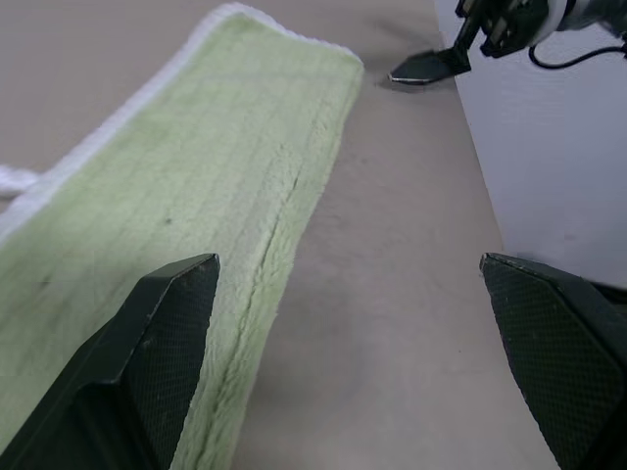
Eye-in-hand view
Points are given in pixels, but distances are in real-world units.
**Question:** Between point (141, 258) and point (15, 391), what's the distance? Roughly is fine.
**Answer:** ~6 cm.

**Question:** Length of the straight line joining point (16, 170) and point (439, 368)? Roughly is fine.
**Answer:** ~21 cm.

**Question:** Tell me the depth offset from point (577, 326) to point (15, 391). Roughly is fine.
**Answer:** ~5 cm.

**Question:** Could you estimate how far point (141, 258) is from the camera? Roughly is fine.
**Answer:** ~16 cm.

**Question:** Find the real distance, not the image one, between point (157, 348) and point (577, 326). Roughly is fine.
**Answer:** ~7 cm.

